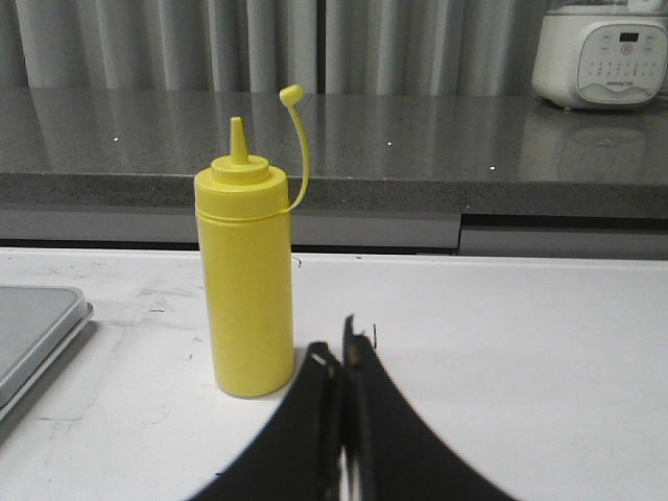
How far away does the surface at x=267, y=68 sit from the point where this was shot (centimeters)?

Around 112.4 cm.

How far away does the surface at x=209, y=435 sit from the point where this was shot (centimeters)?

Around 35.0 cm.

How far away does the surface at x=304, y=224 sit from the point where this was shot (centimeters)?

Around 59.9 cm.

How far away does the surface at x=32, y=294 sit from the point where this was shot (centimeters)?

Around 44.6 cm.

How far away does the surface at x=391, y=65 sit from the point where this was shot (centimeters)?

Around 110.3 cm.

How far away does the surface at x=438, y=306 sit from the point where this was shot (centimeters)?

Around 50.0 cm.

